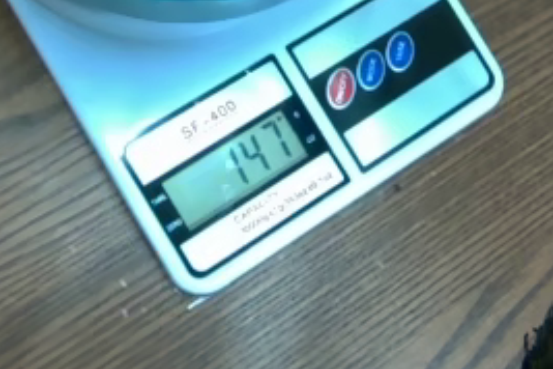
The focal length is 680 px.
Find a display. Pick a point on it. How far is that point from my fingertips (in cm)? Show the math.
Where the fingertips would meet: pixel (222, 334), depth ≈ 9.5 cm
Display: pixel (255, 156), depth ≈ 24.7 cm
Forward = object depth − fingertip depth = 24.7 − 9.5 = 15.2 cm
Right of the fingertips ≈ 1.1 cm
Down from the fingertips ≈ -1.2 cm
Distance = √(forward² + right² + down²) = √(15.2² + 1.1² + (-1.2)²) = 15.3 cm
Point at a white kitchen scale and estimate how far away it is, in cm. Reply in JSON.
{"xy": [255, 115], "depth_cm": 25.0}
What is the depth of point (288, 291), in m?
0.25
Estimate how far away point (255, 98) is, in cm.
25.0
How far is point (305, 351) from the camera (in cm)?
24.8
